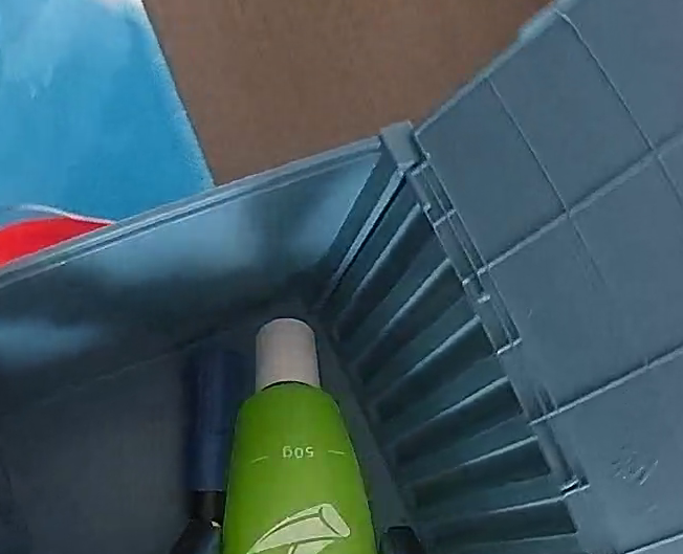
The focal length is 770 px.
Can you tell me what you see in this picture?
A green bottle with a white cap lies beside a dark blue cylindrical object in a blue-grey plastic crate, with a brown surface and a blue and red sheet beyond it.
More than 30 centimeters between the camera and the open blue storage box at (114,292)?
No
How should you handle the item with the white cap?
Gently, without squeezing hard
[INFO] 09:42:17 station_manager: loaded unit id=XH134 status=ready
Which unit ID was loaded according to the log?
XH134
From the camera, how far is the spot at pixel (265,57) in centimeters?
Around 27.4 centimeters
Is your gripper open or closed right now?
It's open, with its dark fingers spread apart.
Of the two, the spot at pixel (64,32) and the spot at pixel (567,103), which one is farther back?
The spot at pixel (64,32)
Find the real distance, not the image one, between the open blue storage box at (114,292) and the spot at pixel (146,148). I need it in centimeters.
Around 10.1 centimeters
